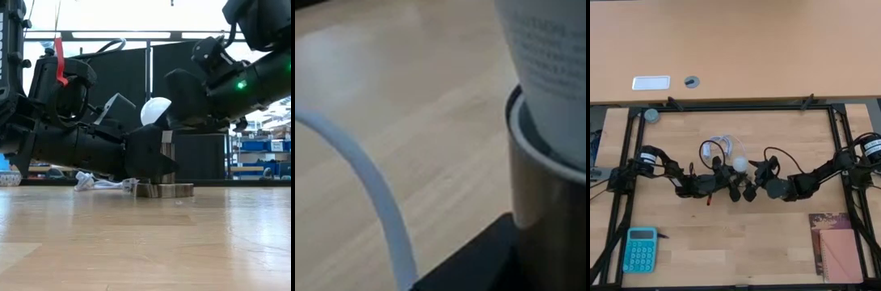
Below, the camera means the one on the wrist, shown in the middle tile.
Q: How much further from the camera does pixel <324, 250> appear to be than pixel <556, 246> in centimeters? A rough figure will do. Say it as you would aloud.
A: Ten centimetres.
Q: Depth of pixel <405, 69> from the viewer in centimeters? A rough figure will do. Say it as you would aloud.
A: Twenty-nine centimetres.
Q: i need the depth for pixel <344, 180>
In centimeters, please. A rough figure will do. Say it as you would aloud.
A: Twenty-one centimetres.
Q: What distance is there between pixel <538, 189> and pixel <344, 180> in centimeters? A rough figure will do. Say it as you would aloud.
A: Fourteen centimetres.
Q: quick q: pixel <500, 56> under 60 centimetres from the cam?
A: Yes.
